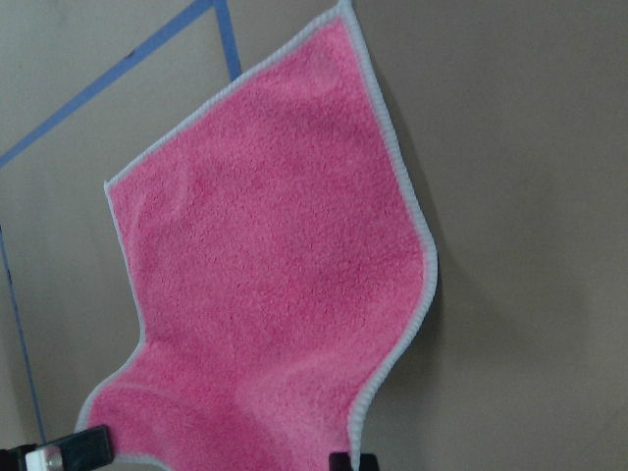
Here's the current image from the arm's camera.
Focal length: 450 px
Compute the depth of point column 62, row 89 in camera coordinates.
377 mm
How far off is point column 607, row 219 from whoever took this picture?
167 mm
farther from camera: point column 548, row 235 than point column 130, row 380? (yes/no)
no
